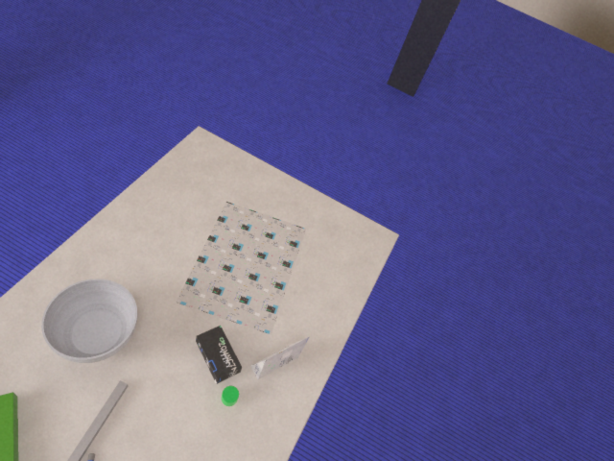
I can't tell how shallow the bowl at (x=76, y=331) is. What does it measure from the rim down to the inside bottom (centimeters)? 6.7 cm
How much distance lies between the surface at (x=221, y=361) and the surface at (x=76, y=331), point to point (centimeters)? 28.0 cm
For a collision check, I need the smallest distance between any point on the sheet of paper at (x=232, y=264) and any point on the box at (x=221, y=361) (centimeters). 2.8 cm
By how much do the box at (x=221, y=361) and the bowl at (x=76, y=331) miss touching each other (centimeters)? 11.2 cm
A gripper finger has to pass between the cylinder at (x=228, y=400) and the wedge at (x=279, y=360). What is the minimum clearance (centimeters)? 4.8 cm
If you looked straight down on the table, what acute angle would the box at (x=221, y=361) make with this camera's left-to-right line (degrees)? 58°
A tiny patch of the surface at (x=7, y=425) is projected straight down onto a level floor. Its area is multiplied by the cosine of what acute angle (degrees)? 0°
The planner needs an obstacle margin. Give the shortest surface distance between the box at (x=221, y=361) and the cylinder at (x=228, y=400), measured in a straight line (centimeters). 1.8 cm
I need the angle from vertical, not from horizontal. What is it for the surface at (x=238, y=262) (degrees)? 90°
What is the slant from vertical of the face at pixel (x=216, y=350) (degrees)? 90°
